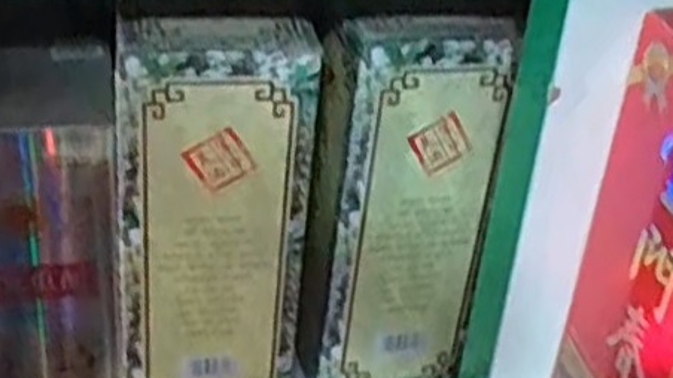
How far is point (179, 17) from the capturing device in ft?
1.925

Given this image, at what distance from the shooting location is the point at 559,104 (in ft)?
1.621

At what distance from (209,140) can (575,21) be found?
0.215m

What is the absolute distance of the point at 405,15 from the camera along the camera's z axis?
1.987 ft

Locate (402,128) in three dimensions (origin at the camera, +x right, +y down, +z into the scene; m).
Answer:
(0.039, -0.036, 0.608)

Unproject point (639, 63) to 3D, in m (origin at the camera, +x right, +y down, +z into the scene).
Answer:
(0.142, -0.059, 0.478)

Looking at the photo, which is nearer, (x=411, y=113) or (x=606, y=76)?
(x=606, y=76)

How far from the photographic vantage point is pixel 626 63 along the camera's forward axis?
0.490 m

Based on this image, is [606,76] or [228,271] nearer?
[606,76]

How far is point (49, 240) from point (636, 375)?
1.114 feet

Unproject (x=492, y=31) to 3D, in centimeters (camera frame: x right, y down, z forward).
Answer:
(9.2, -9.3, 60.2)

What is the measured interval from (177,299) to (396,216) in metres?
0.146

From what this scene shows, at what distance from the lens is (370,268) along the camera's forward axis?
0.662 metres

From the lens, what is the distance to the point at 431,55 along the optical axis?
59.2cm

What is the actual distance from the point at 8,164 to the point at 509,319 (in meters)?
0.295

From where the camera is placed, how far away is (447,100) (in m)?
0.608

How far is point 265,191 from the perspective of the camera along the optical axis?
0.596 meters

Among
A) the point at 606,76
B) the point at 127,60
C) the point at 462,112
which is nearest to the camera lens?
the point at 606,76

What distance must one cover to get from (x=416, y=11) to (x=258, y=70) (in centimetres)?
10.9

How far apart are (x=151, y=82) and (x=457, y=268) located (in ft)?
0.812

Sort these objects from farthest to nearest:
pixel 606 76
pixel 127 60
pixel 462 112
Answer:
pixel 462 112
pixel 127 60
pixel 606 76

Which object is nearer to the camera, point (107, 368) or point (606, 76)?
point (606, 76)

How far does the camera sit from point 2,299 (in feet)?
1.965
